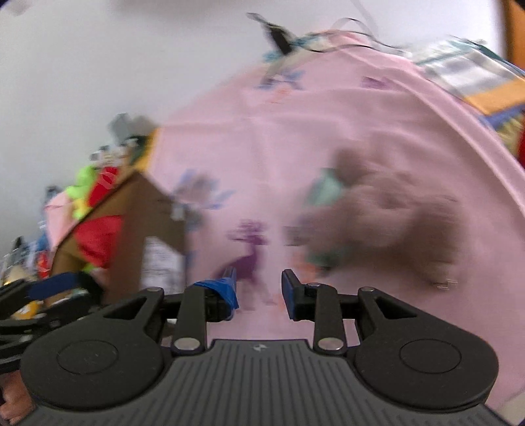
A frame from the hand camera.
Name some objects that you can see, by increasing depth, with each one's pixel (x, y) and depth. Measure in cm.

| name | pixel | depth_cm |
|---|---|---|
| brown plush toy | [378, 207] | 15.9 |
| cardboard box | [150, 250] | 26.0 |
| red plush toy | [96, 239] | 30.1 |
| black cable | [282, 37] | 41.5 |
| red plush toy | [106, 179] | 62.9 |
| green plush toy | [86, 178] | 65.0 |

